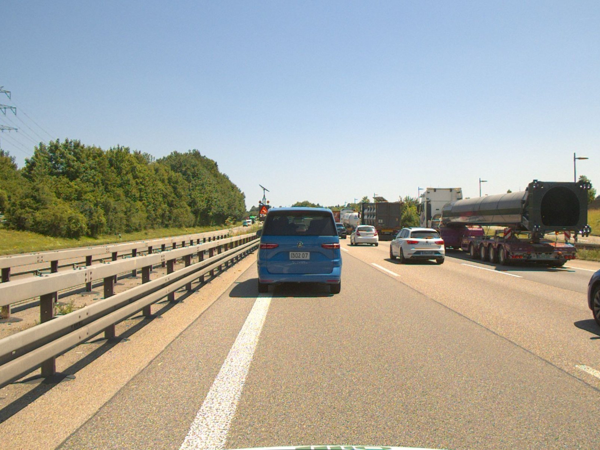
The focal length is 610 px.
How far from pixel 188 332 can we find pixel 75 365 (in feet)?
6.81

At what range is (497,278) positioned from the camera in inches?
695

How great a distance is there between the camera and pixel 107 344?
304 inches

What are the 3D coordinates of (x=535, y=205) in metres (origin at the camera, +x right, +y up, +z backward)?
(8.44, 0.66, -21.56)

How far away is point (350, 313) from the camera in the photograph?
10.4 meters

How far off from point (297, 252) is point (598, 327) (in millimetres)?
5984

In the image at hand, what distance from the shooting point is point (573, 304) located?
462 inches

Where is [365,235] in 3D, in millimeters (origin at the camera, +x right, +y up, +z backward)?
(4747, -703, -43965)

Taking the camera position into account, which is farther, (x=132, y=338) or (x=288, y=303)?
(x=288, y=303)

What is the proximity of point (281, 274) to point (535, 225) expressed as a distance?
12.3m

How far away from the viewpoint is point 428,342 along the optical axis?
25.6 ft

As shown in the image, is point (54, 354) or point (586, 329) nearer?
point (54, 354)

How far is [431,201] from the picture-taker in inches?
1582

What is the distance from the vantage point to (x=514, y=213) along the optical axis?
957 inches

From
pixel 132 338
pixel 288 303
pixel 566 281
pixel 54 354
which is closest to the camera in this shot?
pixel 54 354

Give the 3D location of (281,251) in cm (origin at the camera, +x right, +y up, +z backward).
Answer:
(-38, -54, -1283)

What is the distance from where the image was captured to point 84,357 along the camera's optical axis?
7142 millimetres

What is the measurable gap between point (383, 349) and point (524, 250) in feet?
55.8

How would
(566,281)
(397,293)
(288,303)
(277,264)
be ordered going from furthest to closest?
1. (566,281)
2. (397,293)
3. (277,264)
4. (288,303)

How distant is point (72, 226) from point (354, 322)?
65.3m

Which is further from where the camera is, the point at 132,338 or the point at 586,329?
the point at 586,329

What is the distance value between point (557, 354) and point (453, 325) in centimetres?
209

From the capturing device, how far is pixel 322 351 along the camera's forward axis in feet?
24.1
